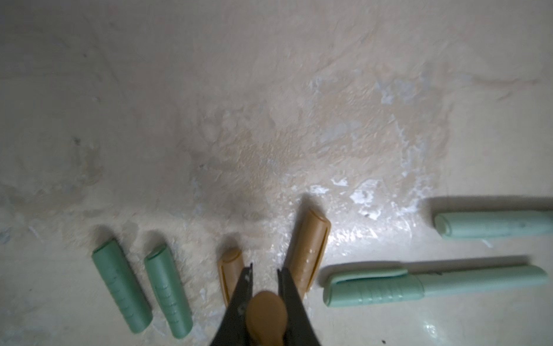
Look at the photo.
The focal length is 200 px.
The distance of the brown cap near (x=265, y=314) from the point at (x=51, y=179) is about 5.2 inches.
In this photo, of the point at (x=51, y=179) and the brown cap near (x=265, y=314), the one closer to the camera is the brown cap near (x=265, y=314).
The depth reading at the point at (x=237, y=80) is 3.8 inches.
